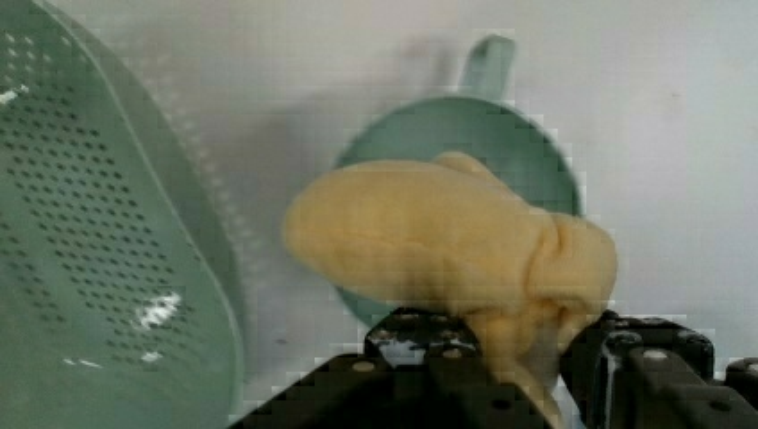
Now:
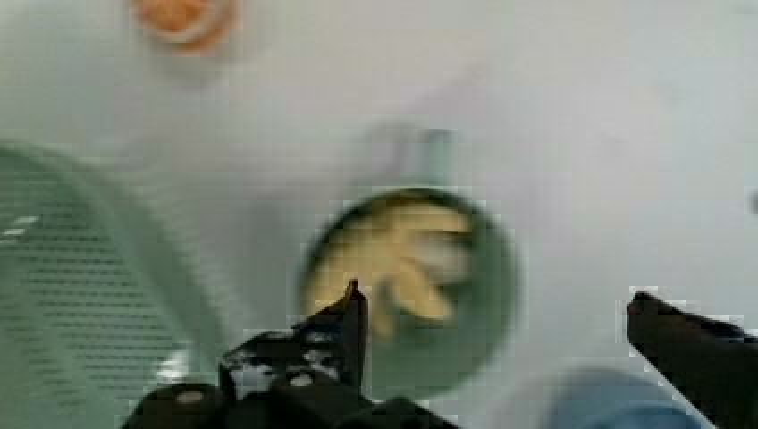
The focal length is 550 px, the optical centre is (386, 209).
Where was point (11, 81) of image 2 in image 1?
out of view
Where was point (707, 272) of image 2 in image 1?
hidden
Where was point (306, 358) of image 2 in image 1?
on the gripper
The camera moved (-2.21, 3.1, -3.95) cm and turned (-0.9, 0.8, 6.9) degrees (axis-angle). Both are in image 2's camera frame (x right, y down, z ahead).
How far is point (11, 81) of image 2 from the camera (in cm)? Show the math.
Match in image 1: out of view, so can't triangulate
Estimated depth ≈ 36.5 cm
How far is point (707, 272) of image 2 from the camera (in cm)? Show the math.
Match in image 1: hidden, so can't triangulate
Estimated depth ≈ 34.6 cm
